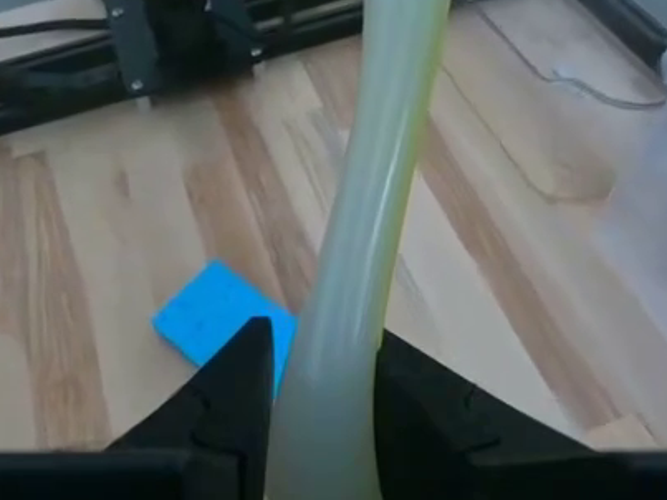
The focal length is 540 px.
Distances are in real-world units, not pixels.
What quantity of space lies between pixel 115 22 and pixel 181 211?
20.1cm

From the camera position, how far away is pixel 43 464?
0.106 ft

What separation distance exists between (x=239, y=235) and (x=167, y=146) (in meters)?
0.11

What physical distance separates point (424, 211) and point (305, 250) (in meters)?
0.10

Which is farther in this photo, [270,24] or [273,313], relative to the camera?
[270,24]

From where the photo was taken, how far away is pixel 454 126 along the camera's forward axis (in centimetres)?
45.4

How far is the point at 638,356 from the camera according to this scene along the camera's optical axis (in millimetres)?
358

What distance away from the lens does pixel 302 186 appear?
0.42 m

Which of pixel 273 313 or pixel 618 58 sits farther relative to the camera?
pixel 618 58

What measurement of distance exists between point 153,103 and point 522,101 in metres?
0.32

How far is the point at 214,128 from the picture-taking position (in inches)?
17.59

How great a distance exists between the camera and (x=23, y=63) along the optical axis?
1.490 ft

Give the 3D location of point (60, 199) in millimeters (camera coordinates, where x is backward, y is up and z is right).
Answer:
(-409, 41, -222)

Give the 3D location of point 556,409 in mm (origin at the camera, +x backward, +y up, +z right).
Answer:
(-338, -95, 132)

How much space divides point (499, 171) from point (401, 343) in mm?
364

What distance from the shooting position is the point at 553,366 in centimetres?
35.2

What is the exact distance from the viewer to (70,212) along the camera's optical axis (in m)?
0.40

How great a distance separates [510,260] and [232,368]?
0.34 meters

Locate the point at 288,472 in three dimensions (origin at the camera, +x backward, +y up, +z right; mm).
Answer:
(-92, -38, -8)

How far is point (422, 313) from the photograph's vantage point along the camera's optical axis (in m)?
0.37
